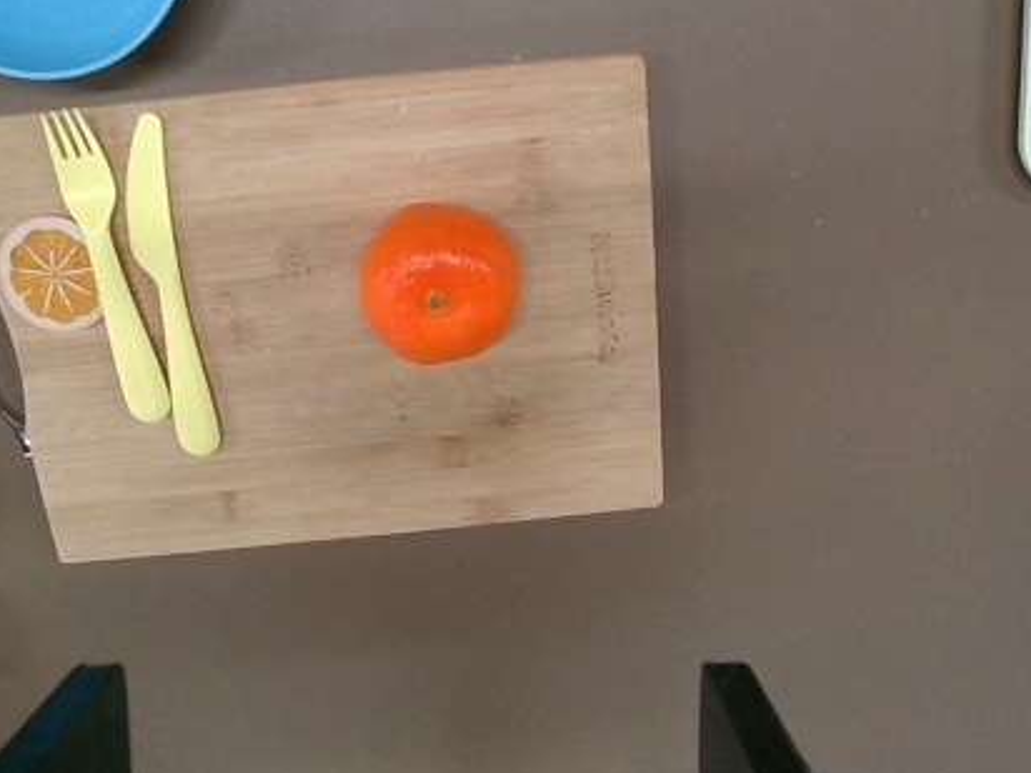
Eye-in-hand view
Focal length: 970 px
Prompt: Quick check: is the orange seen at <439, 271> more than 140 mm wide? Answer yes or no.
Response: no

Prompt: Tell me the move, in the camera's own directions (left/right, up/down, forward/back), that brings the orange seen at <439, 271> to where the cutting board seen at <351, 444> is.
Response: left: 49 mm / down: 86 mm / forward: 84 mm

